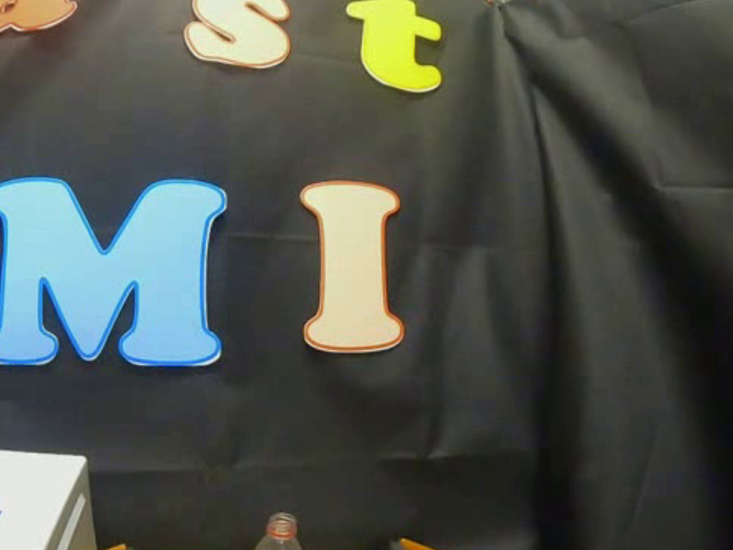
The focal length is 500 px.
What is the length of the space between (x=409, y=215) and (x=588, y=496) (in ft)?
2.02

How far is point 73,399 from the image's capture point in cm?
55.4

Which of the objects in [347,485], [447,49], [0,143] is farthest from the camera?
[447,49]

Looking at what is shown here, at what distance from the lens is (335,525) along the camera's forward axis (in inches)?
27.00

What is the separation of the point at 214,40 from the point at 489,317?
0.70 m

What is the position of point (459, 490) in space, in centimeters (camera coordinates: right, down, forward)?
(18.4, 41.9, 77.5)

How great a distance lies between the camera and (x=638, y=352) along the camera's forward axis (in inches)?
28.23

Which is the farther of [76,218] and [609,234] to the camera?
[609,234]

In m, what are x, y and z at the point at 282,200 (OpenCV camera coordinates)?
(-0.122, -0.129, 0.717)

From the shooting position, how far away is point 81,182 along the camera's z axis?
0.59 m

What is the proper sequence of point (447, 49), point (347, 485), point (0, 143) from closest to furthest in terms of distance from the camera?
point (0, 143) < point (347, 485) < point (447, 49)

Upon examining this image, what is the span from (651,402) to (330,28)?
0.92 m

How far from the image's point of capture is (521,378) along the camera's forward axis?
81.9cm

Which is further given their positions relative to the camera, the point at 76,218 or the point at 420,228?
the point at 420,228

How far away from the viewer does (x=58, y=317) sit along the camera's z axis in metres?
0.56

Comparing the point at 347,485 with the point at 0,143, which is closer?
the point at 0,143

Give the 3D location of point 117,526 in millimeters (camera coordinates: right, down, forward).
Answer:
(-352, 414, 547)

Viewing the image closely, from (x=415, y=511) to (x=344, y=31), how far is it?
38.79 inches

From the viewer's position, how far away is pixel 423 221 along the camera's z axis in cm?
81.1

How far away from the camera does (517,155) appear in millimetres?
879

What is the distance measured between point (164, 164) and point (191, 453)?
1.586ft

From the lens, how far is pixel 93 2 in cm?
61.3

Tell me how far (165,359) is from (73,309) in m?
0.15
